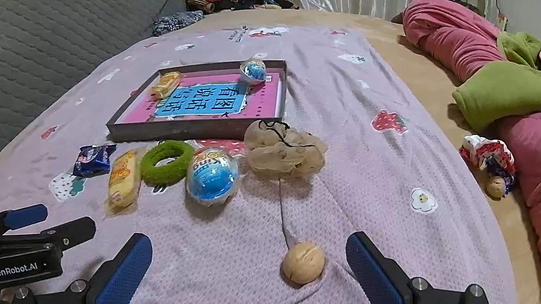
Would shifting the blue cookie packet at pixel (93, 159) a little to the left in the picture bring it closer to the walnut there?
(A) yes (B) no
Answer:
(B)
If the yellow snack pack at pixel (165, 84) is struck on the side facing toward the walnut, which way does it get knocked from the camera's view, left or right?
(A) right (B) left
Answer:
(B)
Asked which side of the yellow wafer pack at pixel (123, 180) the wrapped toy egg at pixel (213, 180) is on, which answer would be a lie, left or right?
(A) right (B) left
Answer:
(B)
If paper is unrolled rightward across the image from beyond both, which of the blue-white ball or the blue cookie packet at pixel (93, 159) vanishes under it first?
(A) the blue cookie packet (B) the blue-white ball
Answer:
(A)
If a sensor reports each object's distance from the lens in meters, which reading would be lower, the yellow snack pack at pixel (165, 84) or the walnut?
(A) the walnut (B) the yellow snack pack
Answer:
(A)
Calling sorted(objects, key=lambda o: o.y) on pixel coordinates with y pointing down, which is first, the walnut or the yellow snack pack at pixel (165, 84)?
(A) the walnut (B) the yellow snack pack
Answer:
(B)
